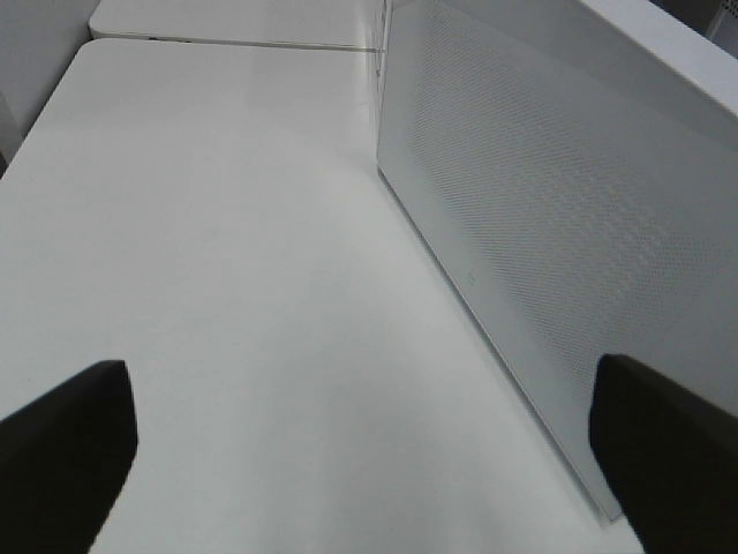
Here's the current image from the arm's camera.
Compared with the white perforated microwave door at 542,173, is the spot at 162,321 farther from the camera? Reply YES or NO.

YES

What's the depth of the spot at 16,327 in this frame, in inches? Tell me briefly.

The camera is separated from the spot at 16,327 by 16 inches.

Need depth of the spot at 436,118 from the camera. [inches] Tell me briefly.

The spot at 436,118 has a depth from the camera of 16 inches.

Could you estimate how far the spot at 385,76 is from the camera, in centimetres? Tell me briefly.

The range from the camera to the spot at 385,76 is 45 centimetres.

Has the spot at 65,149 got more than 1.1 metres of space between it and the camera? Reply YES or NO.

NO

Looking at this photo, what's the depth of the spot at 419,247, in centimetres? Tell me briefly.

Measured from the camera, the spot at 419,247 is 47 centimetres away.

